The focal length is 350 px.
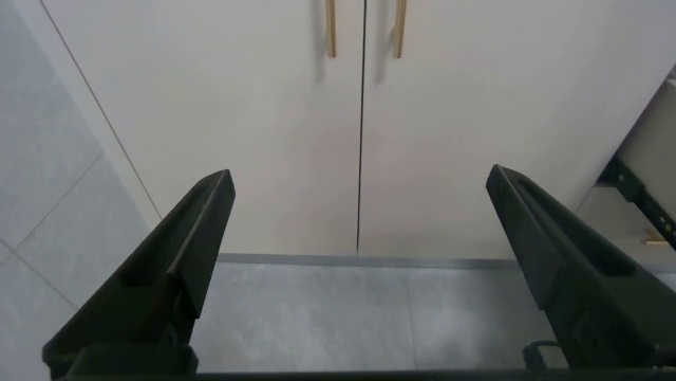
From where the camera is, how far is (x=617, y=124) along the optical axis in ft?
1.568

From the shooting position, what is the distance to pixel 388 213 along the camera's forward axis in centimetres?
63.6

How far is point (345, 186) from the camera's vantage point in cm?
59.4

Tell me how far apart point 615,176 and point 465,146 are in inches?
9.77

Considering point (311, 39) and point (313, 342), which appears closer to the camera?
point (311, 39)

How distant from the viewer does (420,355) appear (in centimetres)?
69.3

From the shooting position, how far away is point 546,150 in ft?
1.699

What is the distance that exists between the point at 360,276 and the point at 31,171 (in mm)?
634

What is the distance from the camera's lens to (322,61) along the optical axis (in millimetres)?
444

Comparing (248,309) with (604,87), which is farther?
(248,309)

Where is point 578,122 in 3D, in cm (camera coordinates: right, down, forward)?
(34.6, -10.4, 48.1)

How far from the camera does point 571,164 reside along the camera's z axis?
0.533 meters

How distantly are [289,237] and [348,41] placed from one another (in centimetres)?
40.0

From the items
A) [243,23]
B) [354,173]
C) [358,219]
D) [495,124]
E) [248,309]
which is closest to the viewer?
[243,23]

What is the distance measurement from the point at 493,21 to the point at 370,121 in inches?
7.67

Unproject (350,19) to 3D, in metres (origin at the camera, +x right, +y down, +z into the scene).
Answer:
(0.019, -0.208, 0.406)

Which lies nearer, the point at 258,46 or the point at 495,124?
the point at 258,46

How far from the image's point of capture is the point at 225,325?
0.741 meters

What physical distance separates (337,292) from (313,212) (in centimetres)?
25.0

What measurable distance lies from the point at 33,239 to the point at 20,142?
0.128 metres

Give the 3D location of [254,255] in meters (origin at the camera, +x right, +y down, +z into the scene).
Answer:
(-0.194, 0.144, 0.831)

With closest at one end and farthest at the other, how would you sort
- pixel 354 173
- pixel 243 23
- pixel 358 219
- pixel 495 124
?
pixel 243 23
pixel 495 124
pixel 354 173
pixel 358 219

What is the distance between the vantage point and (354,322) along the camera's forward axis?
0.745 m
